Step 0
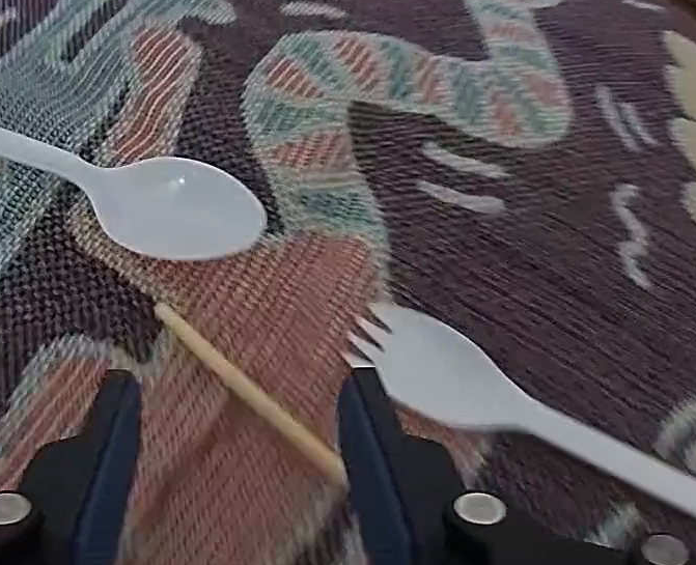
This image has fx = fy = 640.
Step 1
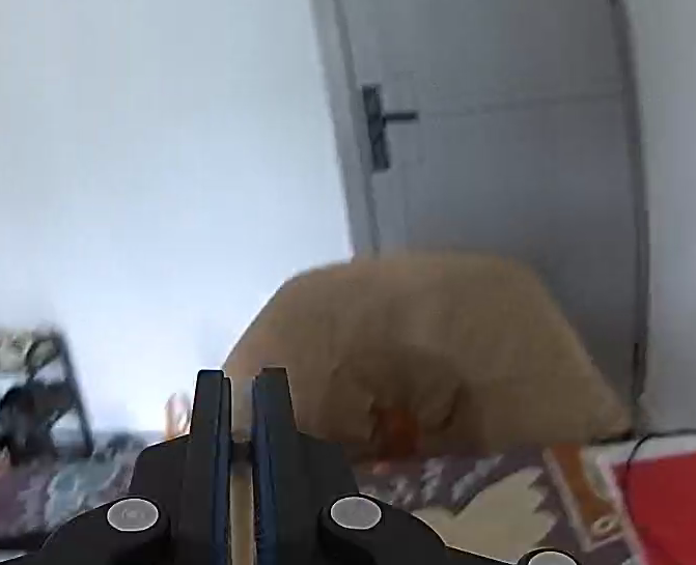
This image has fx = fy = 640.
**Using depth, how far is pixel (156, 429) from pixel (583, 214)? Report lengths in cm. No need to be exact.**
156 cm

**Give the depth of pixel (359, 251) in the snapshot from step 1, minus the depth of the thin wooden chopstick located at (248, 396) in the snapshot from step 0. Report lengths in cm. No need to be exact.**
169 cm

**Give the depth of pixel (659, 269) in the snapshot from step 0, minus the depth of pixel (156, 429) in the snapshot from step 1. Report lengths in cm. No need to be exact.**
-190 cm

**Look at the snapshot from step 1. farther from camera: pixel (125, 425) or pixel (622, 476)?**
pixel (125, 425)

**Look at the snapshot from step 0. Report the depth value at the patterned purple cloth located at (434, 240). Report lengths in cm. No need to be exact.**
21 cm

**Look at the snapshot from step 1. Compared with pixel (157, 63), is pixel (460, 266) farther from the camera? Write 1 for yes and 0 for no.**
0

